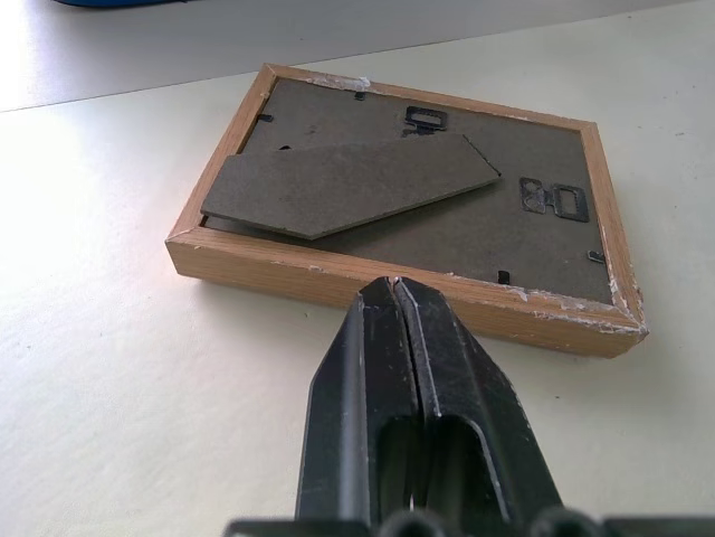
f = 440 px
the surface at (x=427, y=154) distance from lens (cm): 18.2
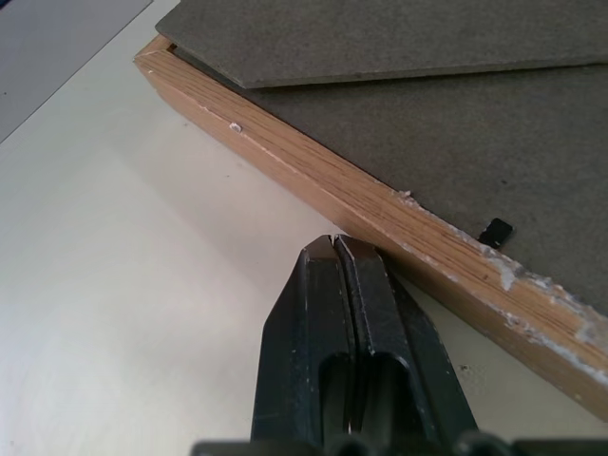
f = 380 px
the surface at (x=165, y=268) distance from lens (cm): 11.1
